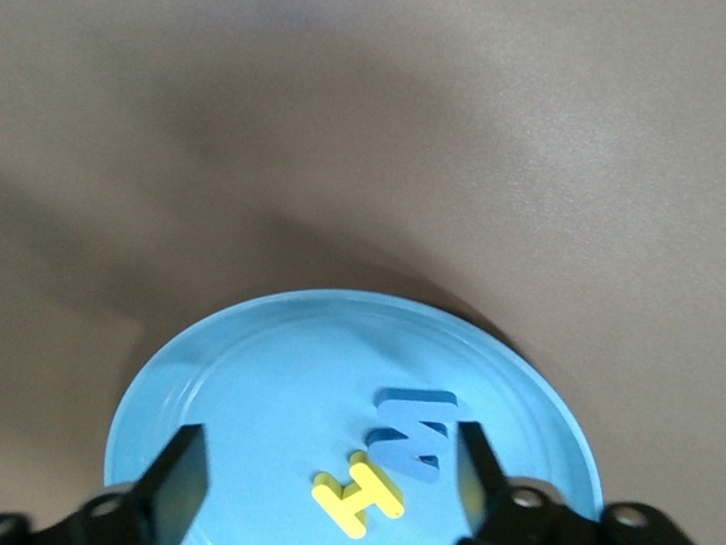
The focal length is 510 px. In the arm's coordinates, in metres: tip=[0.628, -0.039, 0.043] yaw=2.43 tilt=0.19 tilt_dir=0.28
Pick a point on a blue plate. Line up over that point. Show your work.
Blue plate: pixel (281, 373)
Going straight down, the gripper lands at: (347, 373)
Error right in the picture ≈ -0.026 m
Error up in the picture ≈ -0.002 m
Picture right, in the arm's axes = (cos(yaw), sin(yaw)) = (cos(2.43), sin(2.43)) = (-0.757, 0.653)
Picture up, in the arm's axes = (-sin(yaw), cos(yaw)) = (-0.653, -0.757)
Move = error right * picture right + error up * picture up = -0.026 * (-0.757, 0.653) + (-0.002) * (-0.653, -0.757) = (0.021, -0.015) m
Target = tip + move = (0.628, -0.039) + (0.021, -0.015) = (0.649, -0.054) m
Length of the move = sqrt(0.021^2 + (-0.015)^2) = 0.026 m
Already lined up (within 0.02 m)? 0.026 >= 0.02, so no
